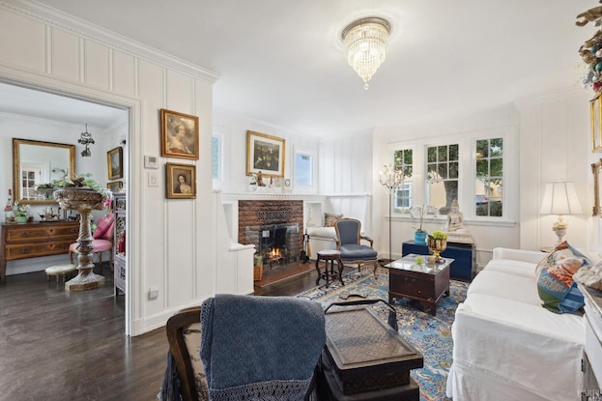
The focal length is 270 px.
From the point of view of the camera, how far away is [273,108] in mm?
4289

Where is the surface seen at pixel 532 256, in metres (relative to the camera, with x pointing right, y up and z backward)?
(2.68, -0.65, -3.11)

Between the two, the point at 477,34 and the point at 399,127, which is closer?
the point at 477,34

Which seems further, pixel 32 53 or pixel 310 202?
pixel 310 202

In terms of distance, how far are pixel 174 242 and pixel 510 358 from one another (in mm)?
2805

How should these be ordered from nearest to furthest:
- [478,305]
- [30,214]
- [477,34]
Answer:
[478,305]
[477,34]
[30,214]

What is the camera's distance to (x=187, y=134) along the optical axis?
9.50 ft

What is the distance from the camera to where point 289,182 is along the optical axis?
5.55m

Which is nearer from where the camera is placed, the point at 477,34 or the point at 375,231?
the point at 477,34

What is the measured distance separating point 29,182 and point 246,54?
477cm

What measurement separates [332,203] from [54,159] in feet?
17.7

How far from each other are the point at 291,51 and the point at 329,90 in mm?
1082

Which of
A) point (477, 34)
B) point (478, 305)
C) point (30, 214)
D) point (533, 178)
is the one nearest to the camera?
point (478, 305)

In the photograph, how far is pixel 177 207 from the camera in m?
2.82

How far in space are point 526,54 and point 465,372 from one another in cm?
300

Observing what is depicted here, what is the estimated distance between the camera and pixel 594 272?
106 centimetres

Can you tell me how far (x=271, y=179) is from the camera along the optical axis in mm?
5191

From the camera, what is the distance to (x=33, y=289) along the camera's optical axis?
147 inches

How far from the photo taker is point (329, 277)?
4181mm

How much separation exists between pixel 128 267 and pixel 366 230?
13.8 feet

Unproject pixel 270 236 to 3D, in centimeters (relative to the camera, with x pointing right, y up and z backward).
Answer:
(-56, -65, -492)

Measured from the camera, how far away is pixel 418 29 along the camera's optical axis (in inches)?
89.6

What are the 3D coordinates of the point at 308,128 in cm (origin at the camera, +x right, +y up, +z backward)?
(16, 147, -555)
